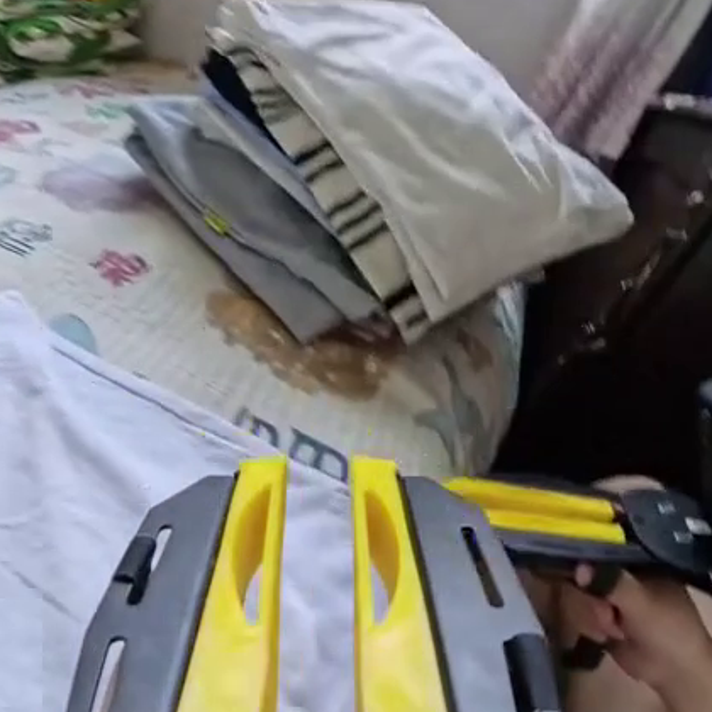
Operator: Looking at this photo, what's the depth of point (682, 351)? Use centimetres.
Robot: 71.6
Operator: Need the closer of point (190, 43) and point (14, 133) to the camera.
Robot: point (14, 133)
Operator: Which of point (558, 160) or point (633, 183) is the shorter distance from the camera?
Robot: point (558, 160)
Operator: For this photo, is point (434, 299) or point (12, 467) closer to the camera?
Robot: point (12, 467)
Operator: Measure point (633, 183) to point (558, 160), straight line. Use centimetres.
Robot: 53.6
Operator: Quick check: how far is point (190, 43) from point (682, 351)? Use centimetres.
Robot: 181.0
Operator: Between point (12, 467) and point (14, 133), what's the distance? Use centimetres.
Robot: 87.4
